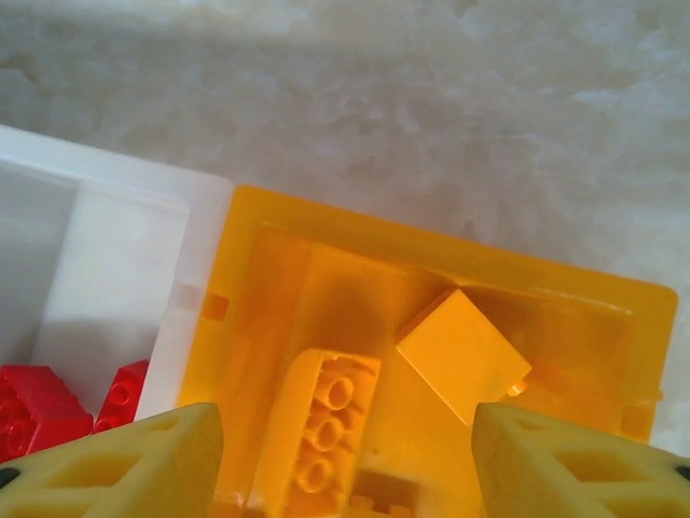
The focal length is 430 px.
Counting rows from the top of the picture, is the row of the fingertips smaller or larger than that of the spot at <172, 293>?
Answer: The row number is larger for the fingertips.
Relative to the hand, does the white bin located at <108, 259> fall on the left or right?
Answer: To center on the white bin located at <108, 259>, the arm must translate left.
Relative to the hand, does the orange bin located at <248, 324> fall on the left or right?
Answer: To center on the orange bin located at <248, 324>, the arm must translate left.
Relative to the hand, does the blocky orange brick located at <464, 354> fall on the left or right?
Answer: To center on the blocky orange brick located at <464, 354>, the arm must translate right.
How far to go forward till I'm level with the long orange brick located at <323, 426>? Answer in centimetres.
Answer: Counting only the direction the gripper points, the long orange brick located at <323, 426> is ahead of the jaw tips by 4.1cm.
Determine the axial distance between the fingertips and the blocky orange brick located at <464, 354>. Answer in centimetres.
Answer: Projected onto the approach axis, the distance from the fingertips to the blocky orange brick located at <464, 354> comes to 5.3cm.
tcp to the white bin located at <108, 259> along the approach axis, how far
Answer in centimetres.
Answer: The forward distance from the fingertips along the gripper's axis to the white bin located at <108, 259> is 11.5cm.
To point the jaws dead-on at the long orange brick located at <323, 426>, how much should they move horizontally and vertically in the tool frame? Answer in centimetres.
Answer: In the end effector's frame, pointing the fingers straight at the long orange brick located at <323, 426> calls for a shift of 0.8cm left and 4.5cm down.
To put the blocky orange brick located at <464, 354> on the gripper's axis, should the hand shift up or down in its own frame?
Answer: For pointing at the blocky orange brick located at <464, 354>, the required vertical shift in the tool frame is down.
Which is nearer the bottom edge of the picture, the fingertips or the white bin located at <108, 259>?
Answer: The fingertips are closer to the bottom edge than the white bin located at <108, 259>.
